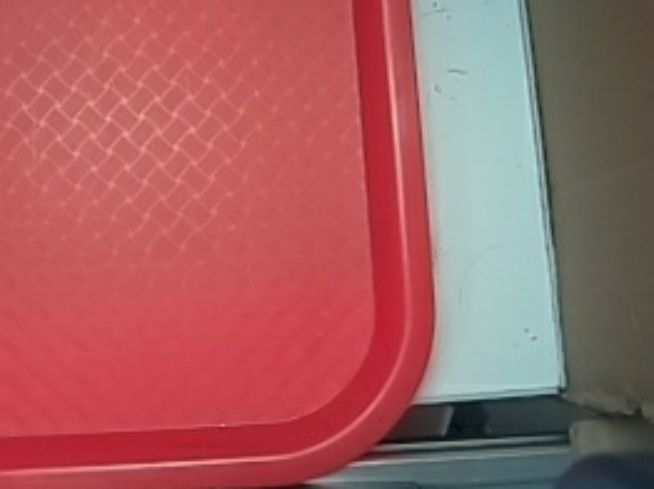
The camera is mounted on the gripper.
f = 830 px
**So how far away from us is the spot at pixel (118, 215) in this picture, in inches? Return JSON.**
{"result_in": 11.0}

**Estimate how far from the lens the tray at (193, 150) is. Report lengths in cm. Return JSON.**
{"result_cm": 28.4}

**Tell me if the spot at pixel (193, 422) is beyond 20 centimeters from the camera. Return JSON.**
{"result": true}

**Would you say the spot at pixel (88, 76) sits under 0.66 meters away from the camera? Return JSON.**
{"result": true}

